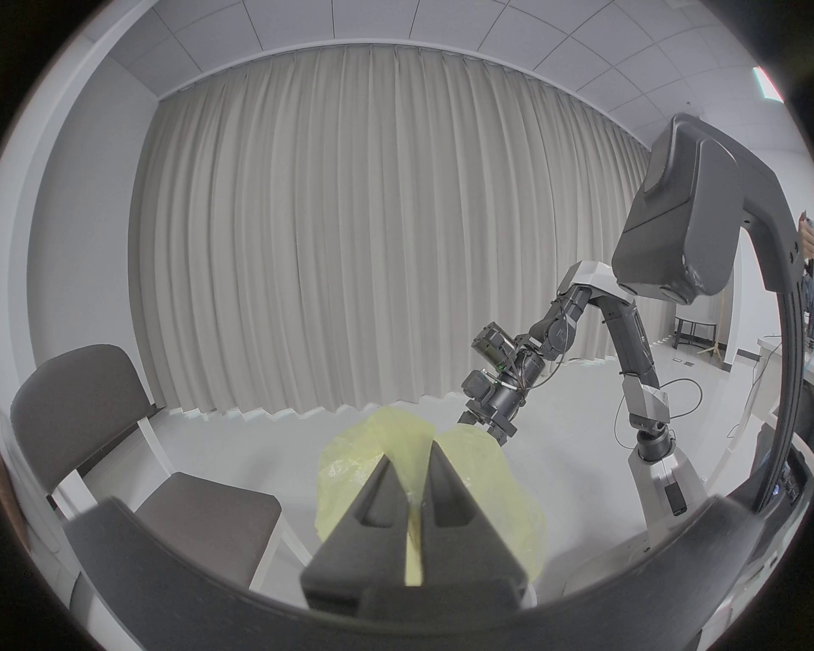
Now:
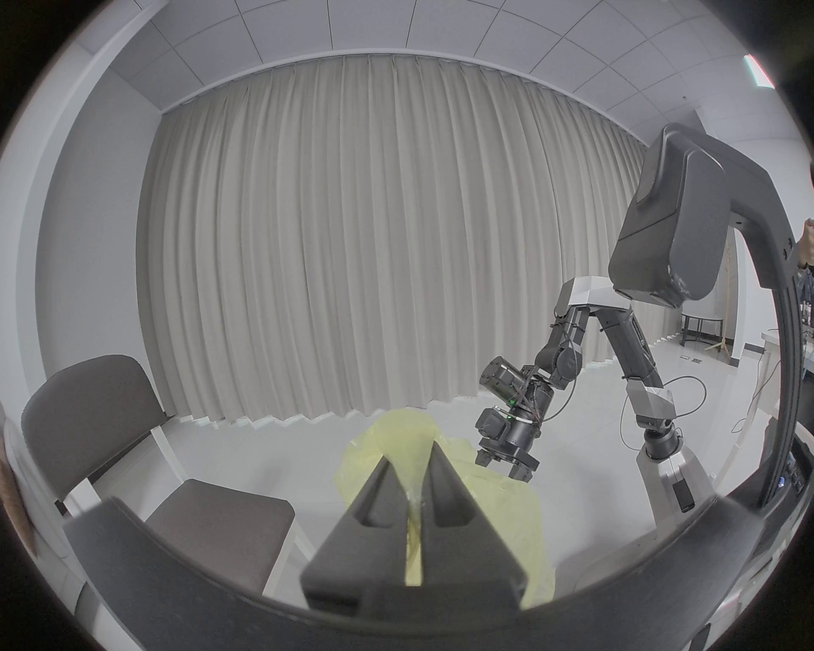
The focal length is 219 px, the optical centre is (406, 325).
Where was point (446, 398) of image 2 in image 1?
[438, 393]
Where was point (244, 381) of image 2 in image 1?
[234, 373]
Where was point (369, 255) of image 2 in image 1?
[362, 247]
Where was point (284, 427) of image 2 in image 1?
[274, 421]
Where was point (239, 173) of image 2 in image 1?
[233, 161]
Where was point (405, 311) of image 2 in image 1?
[398, 305]
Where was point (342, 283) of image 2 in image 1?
[335, 275]
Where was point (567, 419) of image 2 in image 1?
[558, 417]
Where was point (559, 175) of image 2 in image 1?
[558, 173]
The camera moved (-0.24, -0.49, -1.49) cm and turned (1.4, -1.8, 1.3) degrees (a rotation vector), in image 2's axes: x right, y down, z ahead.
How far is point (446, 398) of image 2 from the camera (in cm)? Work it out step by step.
Same point in image 1: (438, 393)
Lens distortion: small
Corrected for the turn = (438, 393) rotated by (-1.4, 1.8, -1.3) degrees = (447, 398)
Disparity in x = 447 − 446 = 1 px, too small to triangulate
Depth ≈ 150.6 cm
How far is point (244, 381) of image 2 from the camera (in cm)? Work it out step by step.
Same point in image 1: (234, 373)
Lens distortion: too large to triangulate
Depth ≈ 129.2 cm
